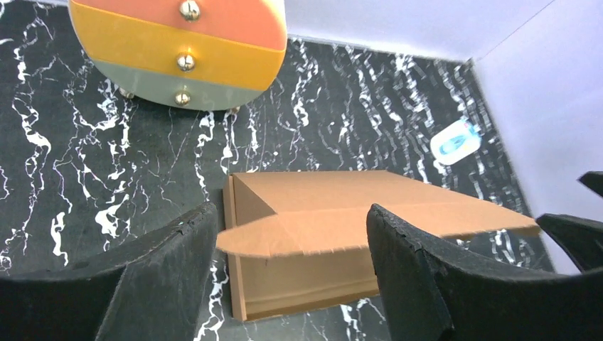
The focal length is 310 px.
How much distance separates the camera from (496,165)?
71.5 centimetres

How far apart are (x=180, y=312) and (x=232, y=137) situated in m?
0.413

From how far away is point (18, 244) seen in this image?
1.151 feet

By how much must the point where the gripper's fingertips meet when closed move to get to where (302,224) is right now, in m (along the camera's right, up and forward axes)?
(0.008, -0.022, 0.087)

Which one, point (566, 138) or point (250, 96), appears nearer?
point (250, 96)

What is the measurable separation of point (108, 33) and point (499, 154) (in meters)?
0.811

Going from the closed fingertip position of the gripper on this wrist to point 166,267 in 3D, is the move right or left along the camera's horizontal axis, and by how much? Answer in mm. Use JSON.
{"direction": "left", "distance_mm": 36}

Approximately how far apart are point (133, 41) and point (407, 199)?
0.344m

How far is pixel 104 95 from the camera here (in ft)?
1.464

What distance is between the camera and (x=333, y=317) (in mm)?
452

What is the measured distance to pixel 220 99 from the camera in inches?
17.38

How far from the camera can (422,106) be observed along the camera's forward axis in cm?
69.3

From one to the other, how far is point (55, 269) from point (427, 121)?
0.700 meters

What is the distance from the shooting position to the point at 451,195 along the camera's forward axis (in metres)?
0.361

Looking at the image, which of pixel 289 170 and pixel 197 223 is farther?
pixel 289 170

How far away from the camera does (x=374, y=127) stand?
61.6cm

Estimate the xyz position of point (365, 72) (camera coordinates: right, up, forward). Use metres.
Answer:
(0.150, 0.218, 0.665)

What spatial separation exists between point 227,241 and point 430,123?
606 millimetres

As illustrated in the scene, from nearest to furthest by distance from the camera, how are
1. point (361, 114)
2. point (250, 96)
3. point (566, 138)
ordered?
point (250, 96) < point (361, 114) < point (566, 138)

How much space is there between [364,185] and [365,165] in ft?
0.622

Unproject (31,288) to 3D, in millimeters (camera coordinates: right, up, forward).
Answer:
(-39, -17, 45)

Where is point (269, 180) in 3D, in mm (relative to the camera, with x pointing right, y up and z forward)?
(-35, -9, 415)

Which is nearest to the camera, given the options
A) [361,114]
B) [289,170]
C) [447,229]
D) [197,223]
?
[197,223]

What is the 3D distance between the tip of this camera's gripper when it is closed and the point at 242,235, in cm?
8.2

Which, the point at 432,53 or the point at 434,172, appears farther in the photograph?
the point at 432,53

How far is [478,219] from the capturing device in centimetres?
29.1

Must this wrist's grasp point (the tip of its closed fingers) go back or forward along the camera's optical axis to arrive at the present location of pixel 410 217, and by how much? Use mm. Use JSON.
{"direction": "forward", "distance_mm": 129}
